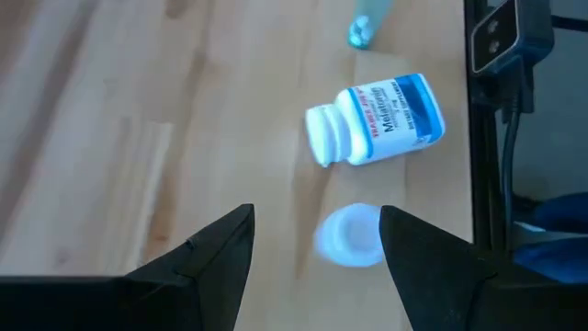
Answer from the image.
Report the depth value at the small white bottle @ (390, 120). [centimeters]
18.9 cm
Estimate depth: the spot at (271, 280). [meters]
0.200 m
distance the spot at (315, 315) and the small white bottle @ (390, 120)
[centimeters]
13.6 cm
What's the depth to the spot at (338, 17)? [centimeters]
25.7 cm
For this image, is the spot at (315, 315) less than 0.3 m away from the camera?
yes
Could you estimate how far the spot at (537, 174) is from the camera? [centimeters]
109.1 cm
